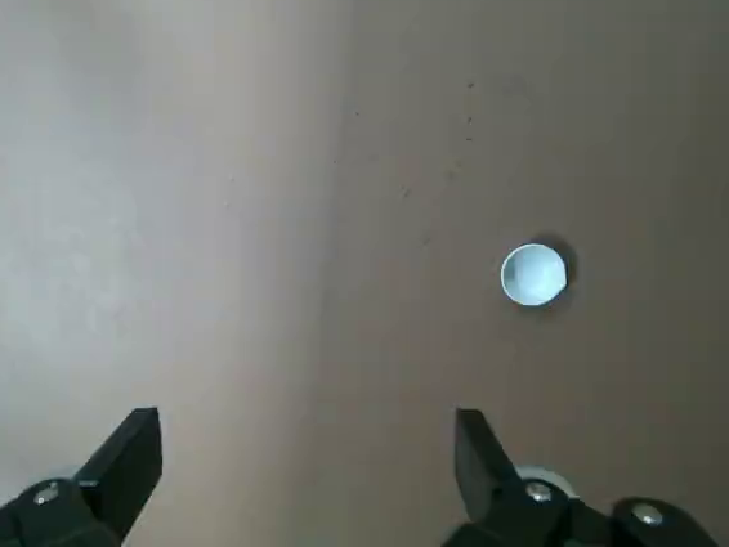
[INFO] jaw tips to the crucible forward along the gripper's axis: 37.8 centimeters.
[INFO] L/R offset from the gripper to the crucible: Right 21.4 centimeters.
